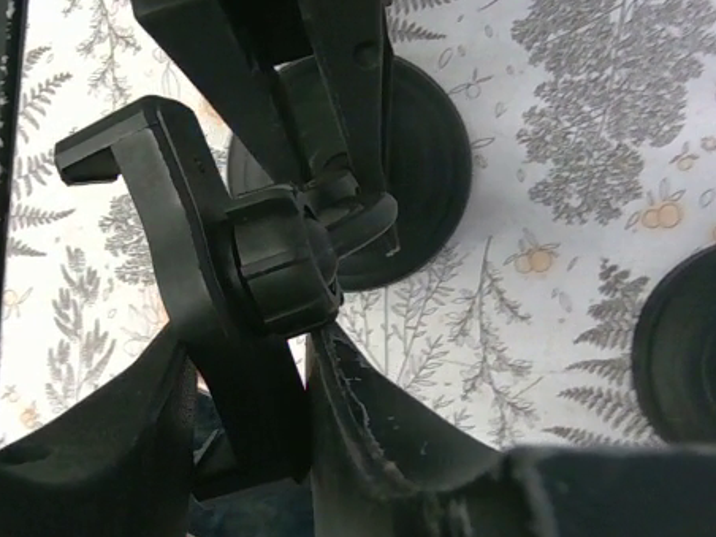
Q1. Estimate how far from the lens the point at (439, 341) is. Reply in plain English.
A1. The point at (439, 341) appears at a camera distance of 33.6 centimetres.

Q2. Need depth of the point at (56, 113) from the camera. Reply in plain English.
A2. Seen from the camera, the point at (56, 113) lies at a depth of 34.1 centimetres.

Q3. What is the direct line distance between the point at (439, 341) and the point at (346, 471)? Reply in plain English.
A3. A straight line from the point at (439, 341) to the point at (346, 471) would be 25.5 centimetres long.

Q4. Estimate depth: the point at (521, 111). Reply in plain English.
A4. The estimated depth of the point at (521, 111) from the camera is 33.5 centimetres.

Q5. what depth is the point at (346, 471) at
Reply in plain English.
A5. The point at (346, 471) sits 8.4 centimetres from the camera.

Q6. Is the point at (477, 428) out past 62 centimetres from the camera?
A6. no

